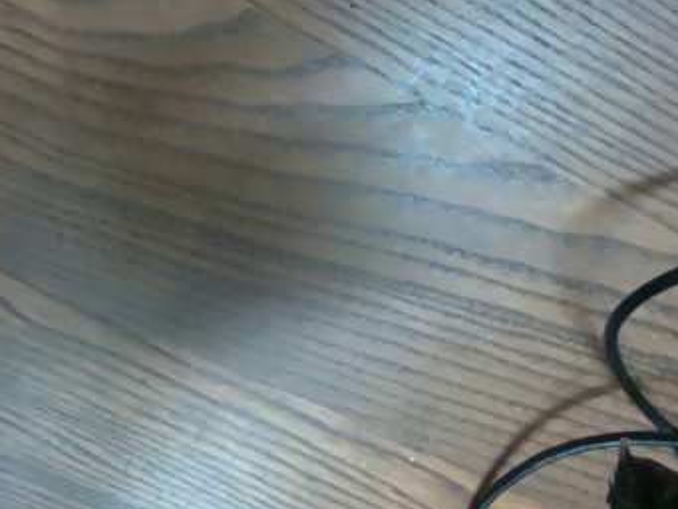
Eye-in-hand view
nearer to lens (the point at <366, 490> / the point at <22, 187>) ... the point at <22, 187>
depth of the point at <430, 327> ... 24.6 cm
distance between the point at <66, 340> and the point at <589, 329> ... 19.7 cm
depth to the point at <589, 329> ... 25.1 cm
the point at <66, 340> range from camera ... 23.6 cm
